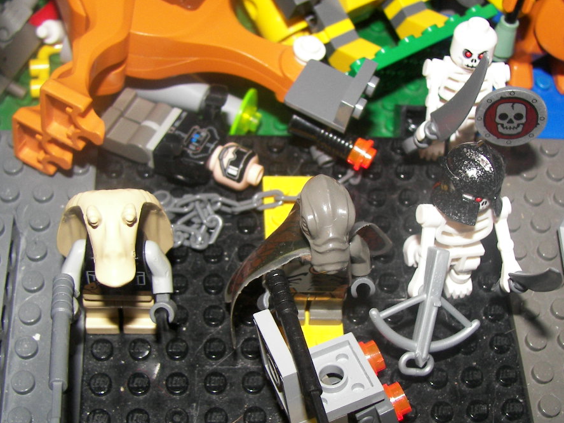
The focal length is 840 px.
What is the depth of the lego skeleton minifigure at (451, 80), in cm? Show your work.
Opposite edges: (495, 32), (420, 153)
True span: about 3.4 cm
Span in pixels = sqrt((495 - 420)^2 + (153 - 32)^2) = 142 px
Distance = focal length * true span / span in pixels = 840 * 3.4 / 142 = 20.1 cm
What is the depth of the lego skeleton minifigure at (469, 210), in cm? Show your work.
Opposite edges: (462, 144), (462, 298)
True span: about 3.3 cm
Span in pixels = 298 - 144 = 154 px
Distance = focal length * true span / span in pixels = 840 * 3.3 / 154 = 18.0 cm
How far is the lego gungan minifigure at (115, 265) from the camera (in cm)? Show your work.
Opposite edges: (111, 189), (111, 333)
True span: about 2.8 cm
Span in pixels = 333 - 189 = 144 px
Distance = focal length * true span / span in pixels = 840 * 2.8 / 144 = 16.3 cm
